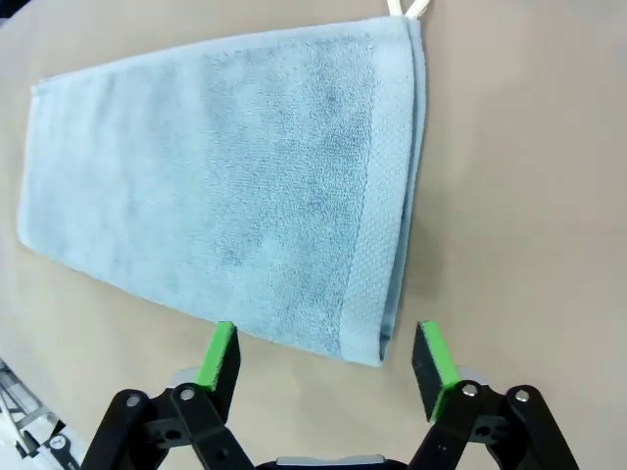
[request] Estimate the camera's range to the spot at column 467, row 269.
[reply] 15.9 cm
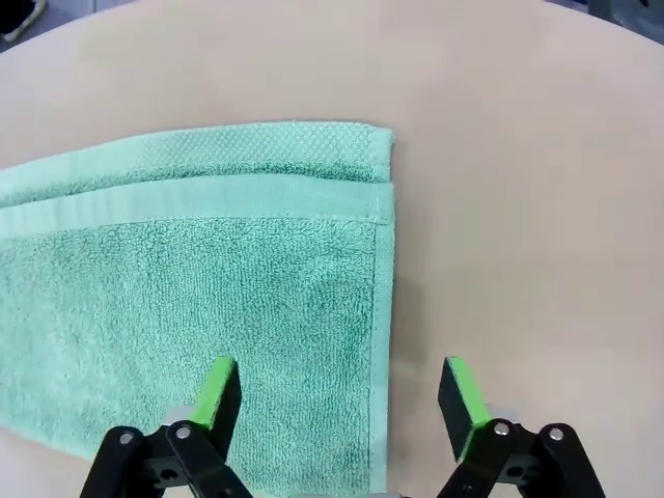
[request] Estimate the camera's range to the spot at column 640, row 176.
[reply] 13.8 cm
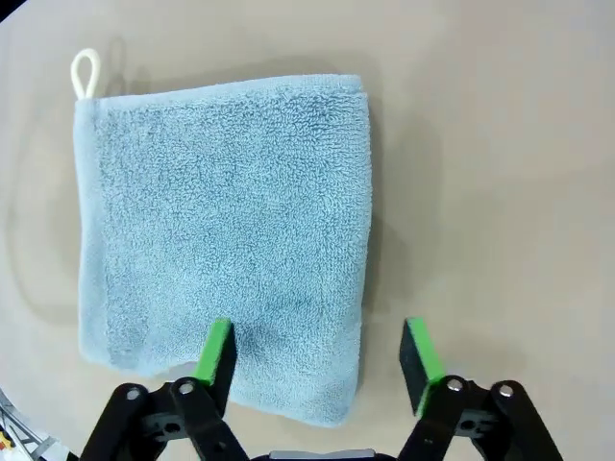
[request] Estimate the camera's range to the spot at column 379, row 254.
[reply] 16.3 cm
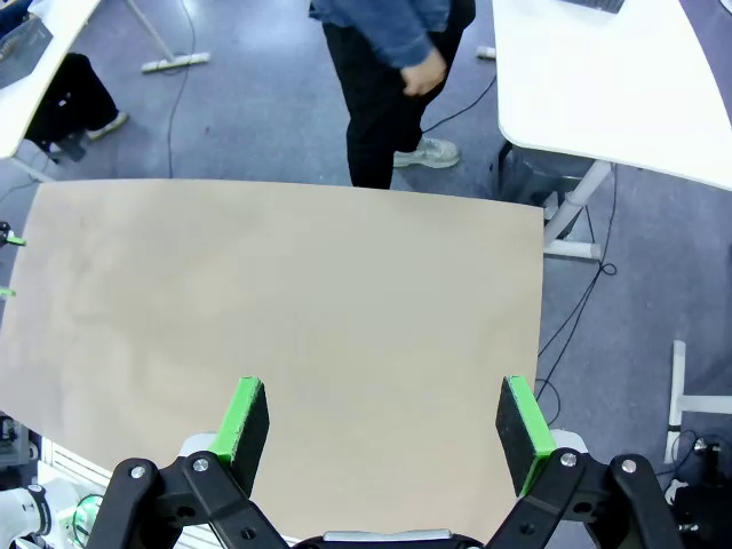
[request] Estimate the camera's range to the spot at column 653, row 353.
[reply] 136.9 cm
